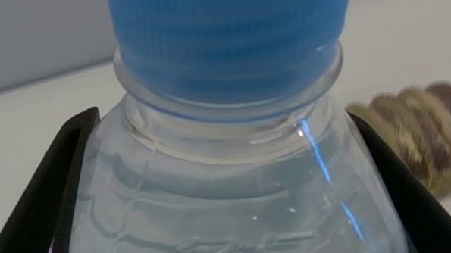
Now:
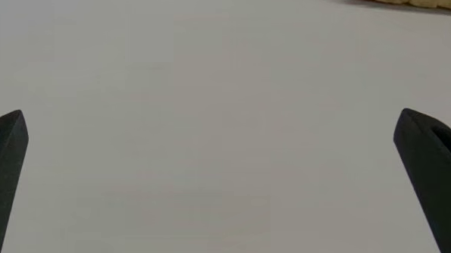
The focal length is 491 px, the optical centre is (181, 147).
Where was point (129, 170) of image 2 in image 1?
out of view
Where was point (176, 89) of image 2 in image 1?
out of view
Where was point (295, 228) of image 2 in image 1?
out of view
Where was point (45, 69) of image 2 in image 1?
out of view
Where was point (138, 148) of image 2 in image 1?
out of view
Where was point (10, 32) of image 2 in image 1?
out of view
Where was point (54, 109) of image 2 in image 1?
out of view
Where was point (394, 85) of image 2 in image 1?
out of view
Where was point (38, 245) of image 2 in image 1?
out of view
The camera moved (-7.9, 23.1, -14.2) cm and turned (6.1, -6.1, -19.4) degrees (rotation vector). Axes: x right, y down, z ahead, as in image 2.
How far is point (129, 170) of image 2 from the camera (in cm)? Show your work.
Match in image 1: out of view, so can't triangulate
Depth by eye ≈ 25.3 cm
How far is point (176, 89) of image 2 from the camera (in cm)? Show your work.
Match in image 1: out of view, so can't triangulate
Depth by eye ≈ 31.0 cm
